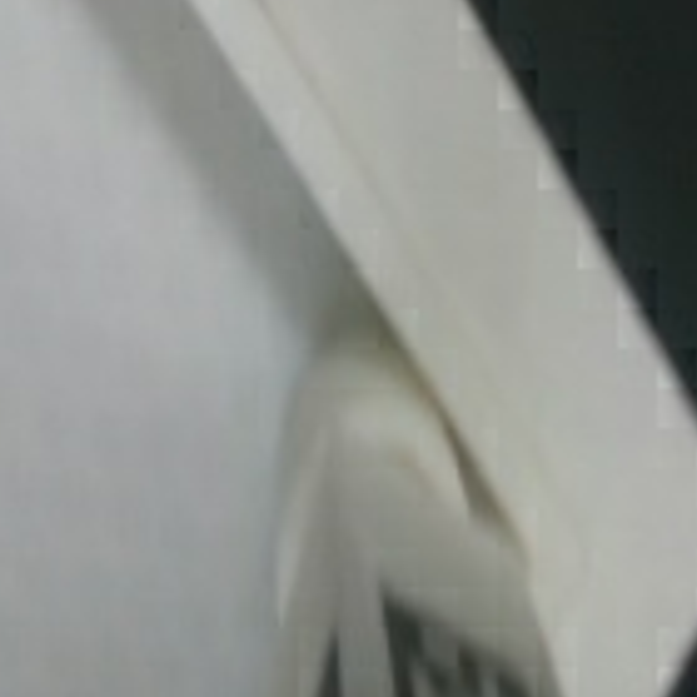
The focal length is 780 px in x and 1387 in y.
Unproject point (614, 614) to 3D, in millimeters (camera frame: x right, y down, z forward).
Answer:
(45, 25, 130)

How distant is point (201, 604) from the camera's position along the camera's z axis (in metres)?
0.154

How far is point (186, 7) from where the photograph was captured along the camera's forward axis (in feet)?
0.458

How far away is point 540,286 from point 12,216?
92 mm

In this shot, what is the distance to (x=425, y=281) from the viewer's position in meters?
0.121

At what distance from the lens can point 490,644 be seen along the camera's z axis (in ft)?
0.308

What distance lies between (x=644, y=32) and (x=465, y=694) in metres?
0.092

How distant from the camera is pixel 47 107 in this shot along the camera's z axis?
0.141 meters

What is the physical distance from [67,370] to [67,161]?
2.1 cm

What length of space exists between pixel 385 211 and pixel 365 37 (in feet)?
0.048

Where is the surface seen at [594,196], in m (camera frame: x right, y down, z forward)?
(0.047, -0.016, 0.149)

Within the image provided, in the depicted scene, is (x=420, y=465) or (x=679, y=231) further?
(x=679, y=231)

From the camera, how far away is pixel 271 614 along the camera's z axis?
154 mm

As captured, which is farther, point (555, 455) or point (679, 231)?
point (679, 231)

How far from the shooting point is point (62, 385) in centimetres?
14.7

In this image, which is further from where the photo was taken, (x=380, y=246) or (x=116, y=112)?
(x=116, y=112)

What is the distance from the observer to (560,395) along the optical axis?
0.125 meters

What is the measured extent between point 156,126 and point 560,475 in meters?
0.078

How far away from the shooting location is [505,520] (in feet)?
0.420

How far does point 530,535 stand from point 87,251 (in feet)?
0.273

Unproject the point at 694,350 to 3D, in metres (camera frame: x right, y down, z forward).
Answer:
(0.069, 0.000, 0.155)
